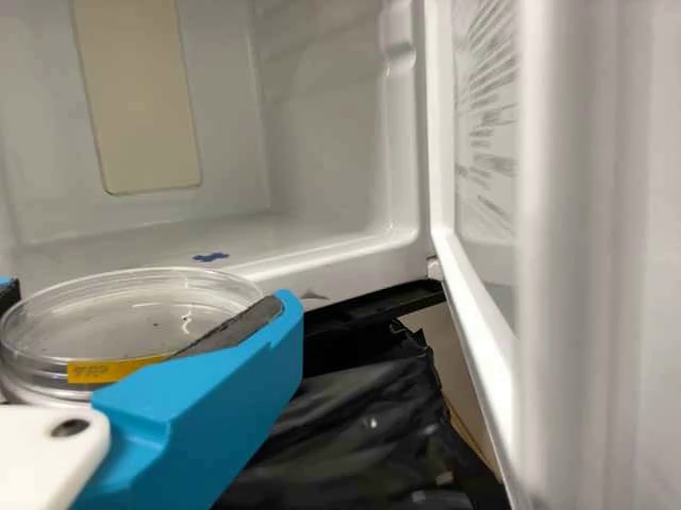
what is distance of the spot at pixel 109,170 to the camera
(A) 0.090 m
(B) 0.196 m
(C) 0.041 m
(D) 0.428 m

D

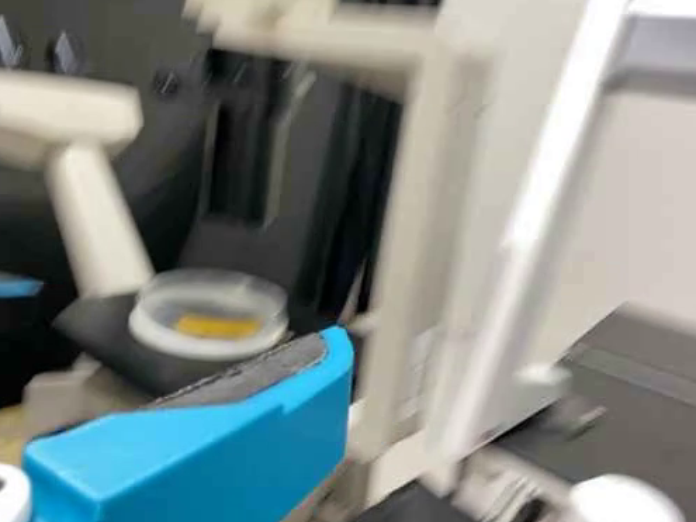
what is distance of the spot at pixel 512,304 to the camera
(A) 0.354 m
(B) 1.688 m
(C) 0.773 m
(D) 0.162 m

A

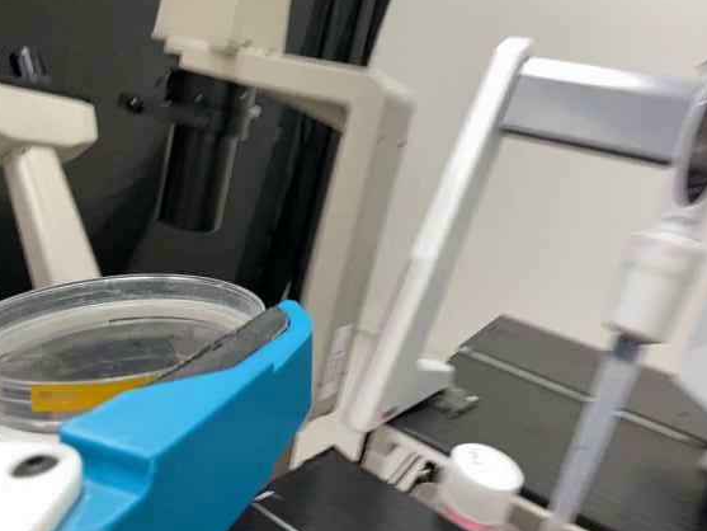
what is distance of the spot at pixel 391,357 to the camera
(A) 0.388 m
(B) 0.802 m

A

